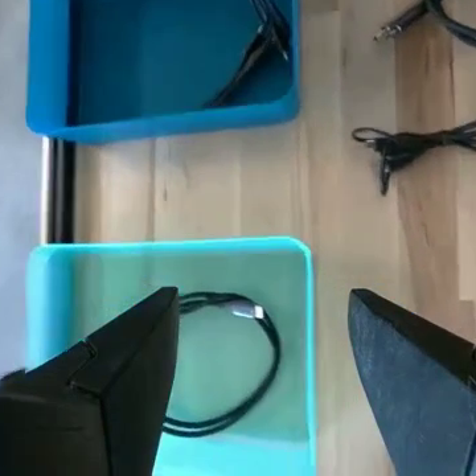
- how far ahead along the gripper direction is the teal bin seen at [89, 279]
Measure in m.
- 0.302 m from the fingertips.
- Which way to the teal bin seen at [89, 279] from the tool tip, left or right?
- The teal bin seen at [89, 279]? left.
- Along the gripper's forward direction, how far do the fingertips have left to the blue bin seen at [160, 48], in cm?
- Approximately 37.4 cm.
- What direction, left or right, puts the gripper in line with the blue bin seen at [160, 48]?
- Left, as far as I can tell.
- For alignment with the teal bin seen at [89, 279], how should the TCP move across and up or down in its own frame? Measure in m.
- Move 0.155 m to the left and 0.130 m down.
